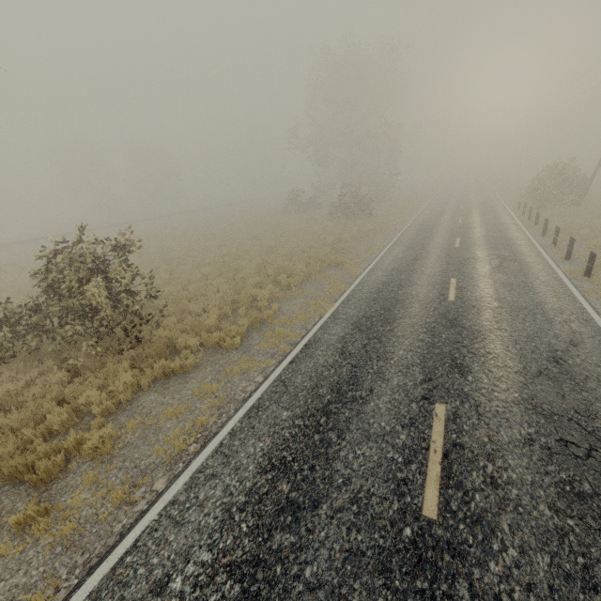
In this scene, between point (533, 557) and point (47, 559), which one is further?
point (47, 559)

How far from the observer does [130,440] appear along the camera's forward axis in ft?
19.5

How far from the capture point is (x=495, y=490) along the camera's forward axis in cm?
416

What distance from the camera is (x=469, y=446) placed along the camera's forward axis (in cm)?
483

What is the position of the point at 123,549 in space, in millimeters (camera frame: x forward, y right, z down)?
(4004, -2359, 3322)

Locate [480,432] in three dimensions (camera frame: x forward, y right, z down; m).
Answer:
(5.06, 3.03, 2.22)

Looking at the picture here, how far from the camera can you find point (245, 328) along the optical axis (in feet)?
31.2

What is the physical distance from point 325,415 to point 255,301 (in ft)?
21.3

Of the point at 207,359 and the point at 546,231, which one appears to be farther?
the point at 546,231

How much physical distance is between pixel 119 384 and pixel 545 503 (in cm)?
804

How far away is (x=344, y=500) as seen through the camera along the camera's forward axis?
4219mm

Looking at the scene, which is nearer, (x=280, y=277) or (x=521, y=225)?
(x=280, y=277)

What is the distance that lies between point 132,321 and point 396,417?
290 inches

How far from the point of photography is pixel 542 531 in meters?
3.68

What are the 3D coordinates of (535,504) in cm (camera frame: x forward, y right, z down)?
(396, 310, 269)

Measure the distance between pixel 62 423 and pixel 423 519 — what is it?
7148 mm

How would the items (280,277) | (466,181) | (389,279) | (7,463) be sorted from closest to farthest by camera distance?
(7,463) → (389,279) → (280,277) → (466,181)

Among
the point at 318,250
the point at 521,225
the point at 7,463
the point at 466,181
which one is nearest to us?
the point at 7,463

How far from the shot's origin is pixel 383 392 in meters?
6.19

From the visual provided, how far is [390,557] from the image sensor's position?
3.56 meters

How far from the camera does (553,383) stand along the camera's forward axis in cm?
602
